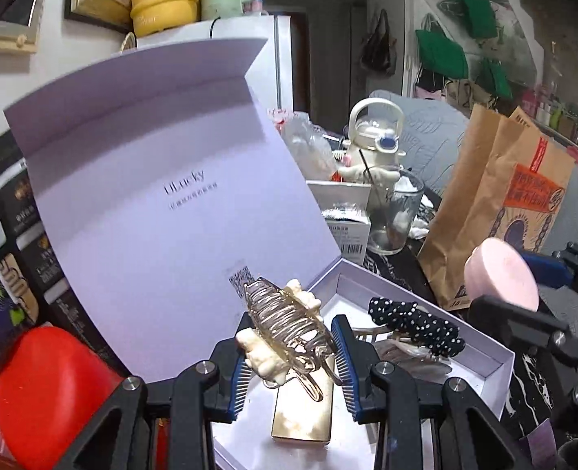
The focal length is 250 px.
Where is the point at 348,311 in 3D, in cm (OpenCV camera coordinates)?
(6.8, 8.7, 27.0)

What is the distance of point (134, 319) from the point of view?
0.137m

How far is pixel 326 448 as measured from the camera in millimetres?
153

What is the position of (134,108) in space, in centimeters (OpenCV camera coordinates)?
(-12.4, -10.5, 15.5)

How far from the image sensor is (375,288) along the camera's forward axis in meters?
0.248

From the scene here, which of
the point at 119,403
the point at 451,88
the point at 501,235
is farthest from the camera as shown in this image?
the point at 451,88

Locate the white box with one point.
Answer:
(493, 371)

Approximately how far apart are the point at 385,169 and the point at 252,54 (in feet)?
0.843

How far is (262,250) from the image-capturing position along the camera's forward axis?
0.672 feet

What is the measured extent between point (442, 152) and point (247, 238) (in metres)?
0.573

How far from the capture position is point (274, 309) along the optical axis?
0.315 ft

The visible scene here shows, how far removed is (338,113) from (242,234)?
10.610 feet

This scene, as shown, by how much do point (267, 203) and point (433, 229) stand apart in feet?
0.689

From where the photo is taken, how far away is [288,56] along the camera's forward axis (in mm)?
700

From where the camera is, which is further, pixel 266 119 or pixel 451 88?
pixel 451 88

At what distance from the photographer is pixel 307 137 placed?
0.340 m

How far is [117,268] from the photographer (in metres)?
0.137

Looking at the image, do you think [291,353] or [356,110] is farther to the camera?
[356,110]
